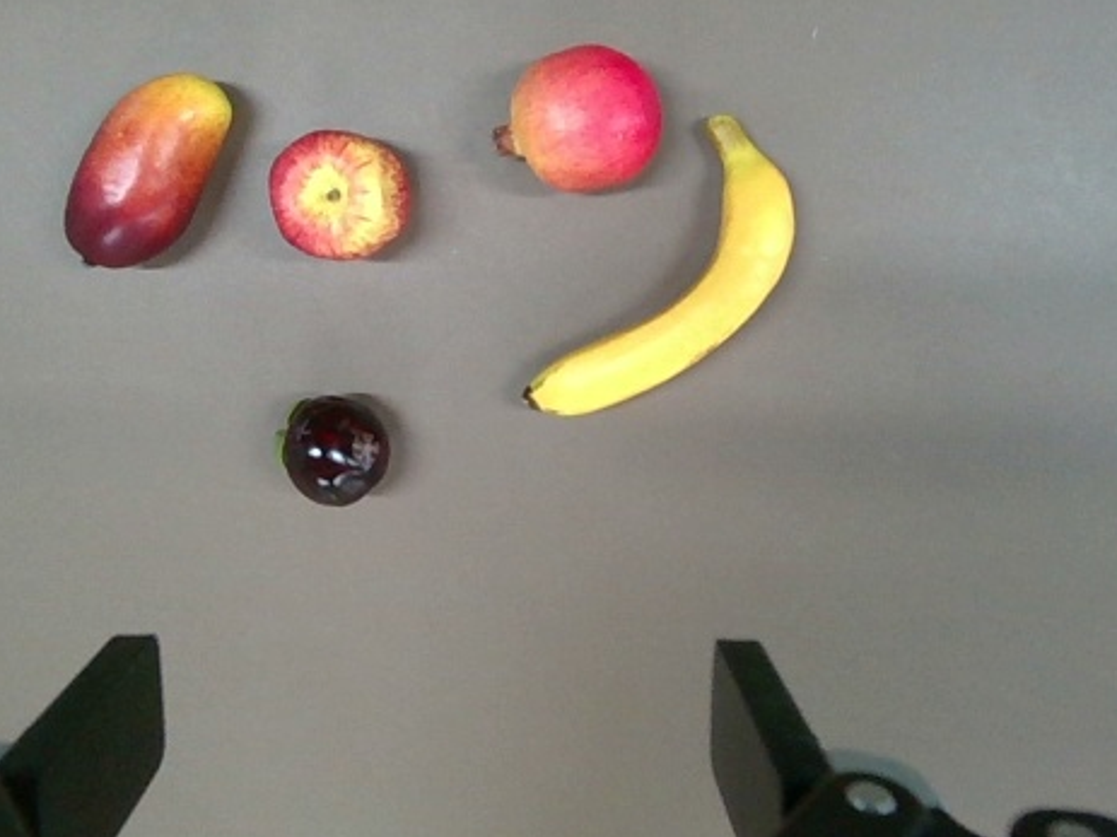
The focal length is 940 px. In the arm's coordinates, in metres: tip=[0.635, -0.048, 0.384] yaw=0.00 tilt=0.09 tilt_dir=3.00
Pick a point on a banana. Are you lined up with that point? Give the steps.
Banana: pixel (720, 295)
Going straight down, the gripper lands at: (536, 396)
Offset right in the picture ~ 0.099 m
Offset up in the picture ~ 0.054 m
Picture right, in the arm's axes = (cos(yaw), sin(yaw)) = (cos(0.00), sin(0.00)) = (1.000, 0.000)
Picture up, in the arm's axes = (-sin(yaw), cos(yaw)) = (0.000, 1.000)
Move = offset right * picture right + offset up * picture up = 0.099 * (1.000, 0.000) + 0.054 * (0.000, 1.000) = (0.099, 0.054) m
New position = tip + move = (0.635, -0.048) + (0.099, 0.054) = (0.734, 0.006) m
Distance to move = sqrt(0.099**2 + 0.054**2) = 0.113 m
Lined up (within 0.02 m)? 0.113 >= 0.02, so no
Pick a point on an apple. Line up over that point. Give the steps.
Apple: pixel (343, 196)
Going straight down, the gripper lands at: (536, 396)
Offset right in the picture ~ -0.095 m
Offset up in the picture ~ 0.110 m
Picture right, in the arm's axes = (cos(yaw), sin(yaw)) = (cos(0.00), sin(0.00)) = (1.000, 0.000)
Picture up, in the arm's axes = (-sin(yaw), cos(yaw)) = (0.000, 1.000)
Move = offset right * picture right + offset up * picture up = -0.095 * (1.000, 0.000) + 0.110 * (0.000, 1.000) = (-0.095, 0.110) m
New position = tip + move = (0.635, -0.048) + (-0.095, 0.110) = (0.540, 0.062) m
Distance to move = sqrt((-0.095)**2 + 0.110**2) = 0.145 m
Lined up before moving (within 0.02 m)? 0.145 >= 0.02, so no
